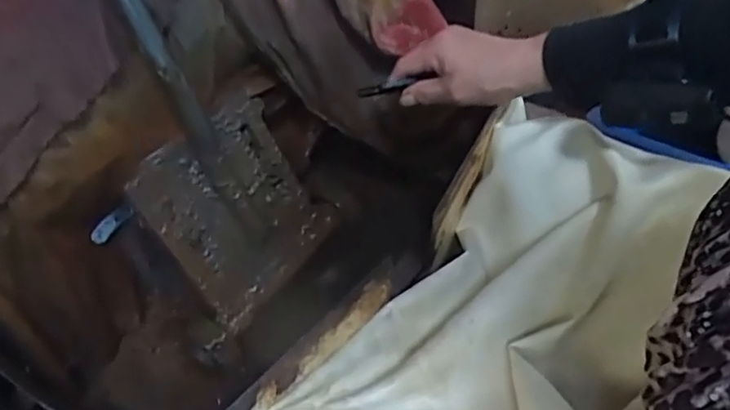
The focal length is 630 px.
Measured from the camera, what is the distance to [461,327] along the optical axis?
0.452 metres

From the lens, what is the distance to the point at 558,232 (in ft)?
1.589

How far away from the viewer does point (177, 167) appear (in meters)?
0.540

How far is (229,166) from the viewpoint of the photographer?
566 millimetres

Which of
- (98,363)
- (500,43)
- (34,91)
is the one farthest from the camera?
(98,363)

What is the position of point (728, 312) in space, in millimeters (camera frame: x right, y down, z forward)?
(126, 37, 217)

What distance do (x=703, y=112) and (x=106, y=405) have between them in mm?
551

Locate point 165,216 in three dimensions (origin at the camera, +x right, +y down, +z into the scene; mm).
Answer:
(-171, 9, 536)

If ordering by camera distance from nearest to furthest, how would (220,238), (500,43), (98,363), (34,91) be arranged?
(34,91)
(500,43)
(220,238)
(98,363)

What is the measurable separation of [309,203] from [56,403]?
0.297 m

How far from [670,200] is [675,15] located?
131mm

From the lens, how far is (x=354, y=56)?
645 millimetres

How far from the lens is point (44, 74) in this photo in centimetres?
42.5

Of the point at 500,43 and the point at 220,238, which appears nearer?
the point at 500,43

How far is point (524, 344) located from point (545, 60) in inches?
8.84

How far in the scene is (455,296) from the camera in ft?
1.656

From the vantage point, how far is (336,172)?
732 mm

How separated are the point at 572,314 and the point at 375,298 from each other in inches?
5.79

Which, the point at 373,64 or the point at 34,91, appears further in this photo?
the point at 373,64

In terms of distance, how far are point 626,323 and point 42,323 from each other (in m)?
0.473

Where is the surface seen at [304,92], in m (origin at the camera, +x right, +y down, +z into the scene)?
(-0.060, -0.113, 0.629)

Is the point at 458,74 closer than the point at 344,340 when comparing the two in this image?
No

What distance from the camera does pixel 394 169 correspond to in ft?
2.429
